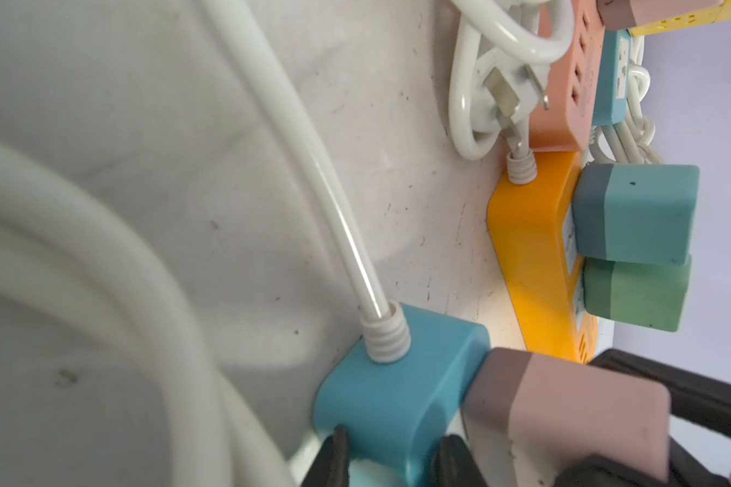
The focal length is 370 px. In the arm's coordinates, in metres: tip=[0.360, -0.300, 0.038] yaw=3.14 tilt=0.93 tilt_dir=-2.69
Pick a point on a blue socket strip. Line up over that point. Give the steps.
Blue socket strip: at (402, 395)
Spot straight below the gripper: (398, 455)
Gap right in the image ≈ 0.000 m
Gap up in the image ≈ 0.016 m
Image right, in the arm's axes = (cos(yaw), sin(yaw)) = (cos(3.14), sin(3.14)) = (-1.000, 0.002)
Image up, in the arm's axes = (-sin(yaw), cos(yaw)) = (-0.002, -1.000)
Move = gap right * image right + gap up * image up = 0.000 * (-1.000, 0.002) + 0.016 * (-0.002, -1.000) = (0.000, -0.016) m
Goal = tip + move = (0.360, -0.300) + (0.000, -0.016) = (0.360, -0.316) m
Distance to move = sqrt(0.000^2 + (-0.016)^2) = 0.016 m
Lined up already (within 0.02 m)? 0.016 < 0.02, so yes
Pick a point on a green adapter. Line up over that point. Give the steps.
Green adapter: at (637, 293)
Spot straight below the gripper: (398, 455)
Gap right in the image ≈ 0.160 m
Gap up in the image ≈ 0.016 m
Image right, in the arm's axes = (cos(yaw), sin(yaw)) = (cos(3.14), sin(3.14)) = (-1.000, 0.002)
Image up, in the arm's axes = (-sin(yaw), cos(yaw)) = (-0.002, -1.000)
Move = gap right * image right + gap up * image up = 0.160 * (-1.000, 0.002) + 0.016 * (-0.002, -1.000) = (-0.160, -0.016) m
Goal = tip + move = (0.360, -0.300) + (-0.160, -0.016) = (0.200, -0.316) m
Distance to move = sqrt((-0.160)^2 + (-0.016)^2) = 0.161 m
Lined up already (within 0.02 m)? 0.161 >= 0.02, so no
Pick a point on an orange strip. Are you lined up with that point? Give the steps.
Orange strip: at (533, 244)
Spot straight below the gripper: (398, 455)
Gap right in the image ≈ 0.106 m
Gap up in the image ≈ 0.043 m
Image right, in the arm's axes = (cos(yaw), sin(yaw)) = (cos(3.14), sin(3.14)) = (-1.000, 0.002)
Image up, in the arm's axes = (-sin(yaw), cos(yaw)) = (-0.002, -1.000)
Move = gap right * image right + gap up * image up = 0.106 * (-1.000, 0.002) + 0.043 * (-0.002, -1.000) = (-0.106, -0.043) m
Goal = tip + move = (0.360, -0.300) + (-0.106, -0.043) = (0.254, -0.343) m
Distance to move = sqrt((-0.106)^2 + (-0.043)^2) = 0.114 m
Lined up (within 0.02 m)? 0.114 >= 0.02, so no
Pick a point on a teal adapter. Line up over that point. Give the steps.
Teal adapter: at (635, 213)
Spot straight below the gripper: (398, 455)
Gap right in the image ≈ 0.123 m
Gap up in the image ≈ 0.056 m
Image right, in the arm's axes = (cos(yaw), sin(yaw)) = (cos(3.14), sin(3.14)) = (-1.000, 0.002)
Image up, in the arm's axes = (-sin(yaw), cos(yaw)) = (-0.002, -1.000)
Move = gap right * image right + gap up * image up = 0.123 * (-1.000, 0.002) + 0.056 * (-0.002, -1.000) = (-0.123, -0.056) m
Goal = tip + move = (0.360, -0.300) + (-0.123, -0.056) = (0.237, -0.356) m
Distance to move = sqrt((-0.123)^2 + (-0.056)^2) = 0.135 m
Lined up already (within 0.02 m)? 0.135 >= 0.02, so no
